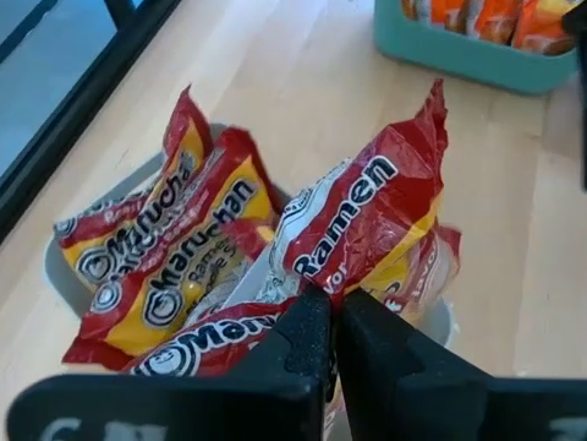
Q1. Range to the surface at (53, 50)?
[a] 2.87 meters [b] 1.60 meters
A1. [b]

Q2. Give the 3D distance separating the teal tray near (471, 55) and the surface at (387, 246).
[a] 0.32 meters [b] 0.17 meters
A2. [a]

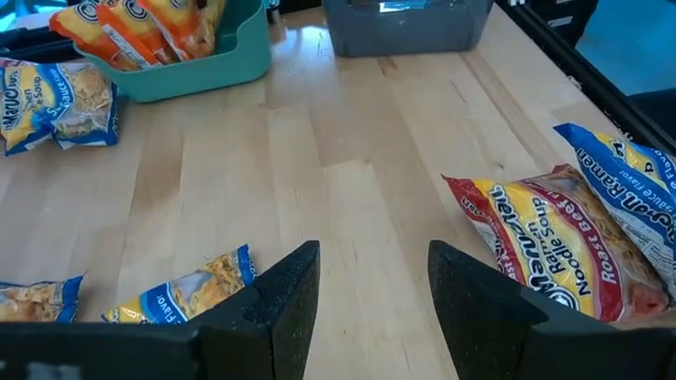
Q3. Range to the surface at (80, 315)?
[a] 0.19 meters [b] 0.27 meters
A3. [b]

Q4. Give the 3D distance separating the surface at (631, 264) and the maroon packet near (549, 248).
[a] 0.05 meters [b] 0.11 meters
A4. [a]

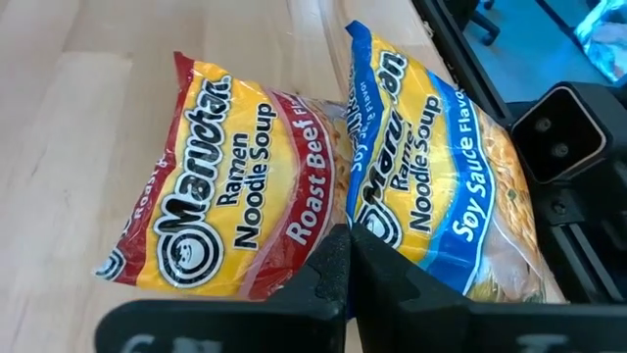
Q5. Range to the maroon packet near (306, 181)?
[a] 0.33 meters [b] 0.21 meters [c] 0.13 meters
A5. [c]

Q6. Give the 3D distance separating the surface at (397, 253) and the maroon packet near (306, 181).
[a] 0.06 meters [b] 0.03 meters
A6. [a]

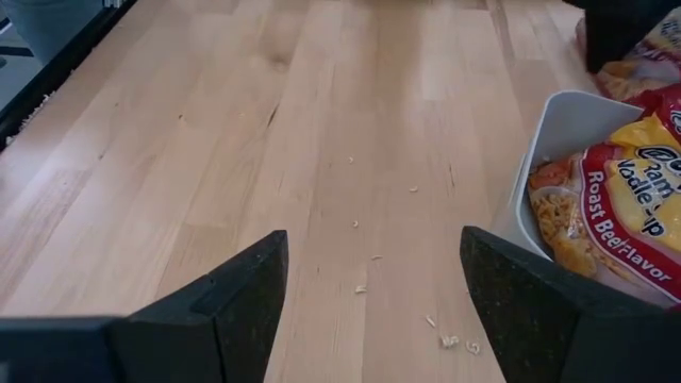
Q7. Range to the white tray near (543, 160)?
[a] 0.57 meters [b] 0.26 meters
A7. [b]

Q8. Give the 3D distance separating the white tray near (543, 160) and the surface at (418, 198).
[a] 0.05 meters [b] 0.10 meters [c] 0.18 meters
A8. [b]

